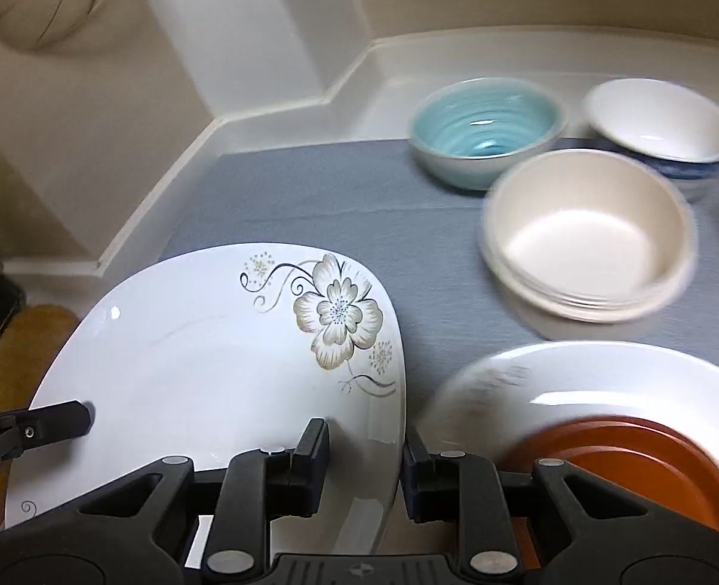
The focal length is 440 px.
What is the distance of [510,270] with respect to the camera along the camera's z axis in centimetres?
22.0

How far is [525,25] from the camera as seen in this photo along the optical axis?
407mm

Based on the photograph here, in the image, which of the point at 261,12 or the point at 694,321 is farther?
the point at 261,12

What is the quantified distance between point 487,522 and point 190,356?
155 millimetres

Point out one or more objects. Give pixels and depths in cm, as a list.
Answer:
- orange plate (661, 465): 16.6 cm
- grey mat (428, 214): 33.1 cm
- big white flowered plate (201, 370): 18.3 cm
- teal bowl (488, 125): 34.5 cm
- stacked cream bowls (589, 238): 26.6 cm

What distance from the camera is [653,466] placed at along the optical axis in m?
0.168

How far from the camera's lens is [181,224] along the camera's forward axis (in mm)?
411

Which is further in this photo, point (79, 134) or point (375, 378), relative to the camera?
point (79, 134)

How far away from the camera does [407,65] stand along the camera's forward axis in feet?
1.598

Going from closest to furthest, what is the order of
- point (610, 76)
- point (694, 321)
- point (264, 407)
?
point (264, 407) < point (694, 321) < point (610, 76)

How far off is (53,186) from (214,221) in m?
0.156

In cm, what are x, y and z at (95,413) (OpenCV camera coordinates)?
(-12.2, 5.3, 17.6)

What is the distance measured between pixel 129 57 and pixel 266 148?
7.24 inches

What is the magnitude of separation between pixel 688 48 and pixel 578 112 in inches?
6.77

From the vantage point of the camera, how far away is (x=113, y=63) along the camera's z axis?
0.342m

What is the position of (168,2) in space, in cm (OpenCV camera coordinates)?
(-19.2, -29.9, 35.6)

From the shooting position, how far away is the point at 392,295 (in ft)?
0.967

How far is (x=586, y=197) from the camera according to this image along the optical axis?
266 millimetres
